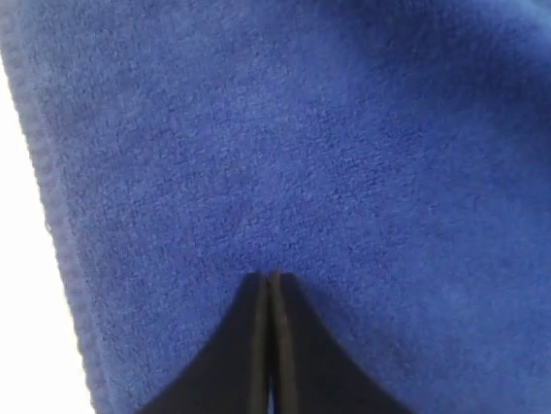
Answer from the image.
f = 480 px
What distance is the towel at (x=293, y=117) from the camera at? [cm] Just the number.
11.9

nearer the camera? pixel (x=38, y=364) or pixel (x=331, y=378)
pixel (x=331, y=378)

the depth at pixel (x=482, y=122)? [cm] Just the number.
11.9

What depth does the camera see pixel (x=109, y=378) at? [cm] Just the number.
12.1

